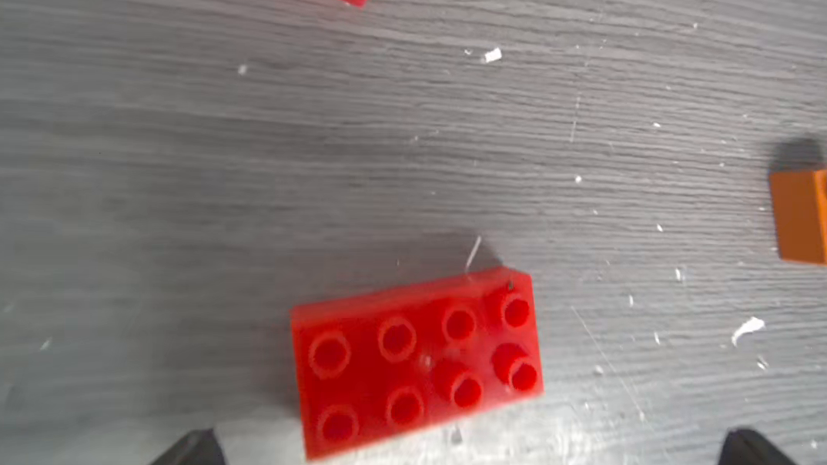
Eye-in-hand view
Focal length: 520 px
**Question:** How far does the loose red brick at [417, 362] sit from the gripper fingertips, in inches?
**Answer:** 1.3 in

